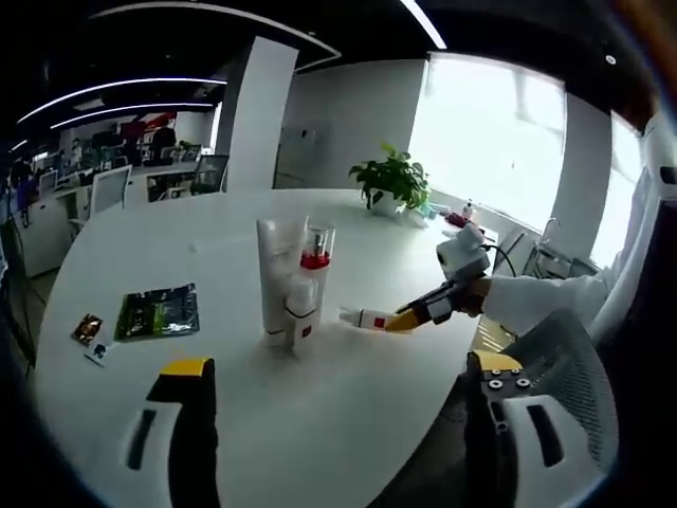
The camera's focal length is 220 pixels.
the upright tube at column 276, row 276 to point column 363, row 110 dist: 3.05 metres
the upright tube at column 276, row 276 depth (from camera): 0.23 metres
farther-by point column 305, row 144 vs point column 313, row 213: 2.23 metres
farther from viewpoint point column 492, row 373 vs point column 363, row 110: point column 363, row 110
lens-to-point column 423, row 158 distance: 2.30 metres
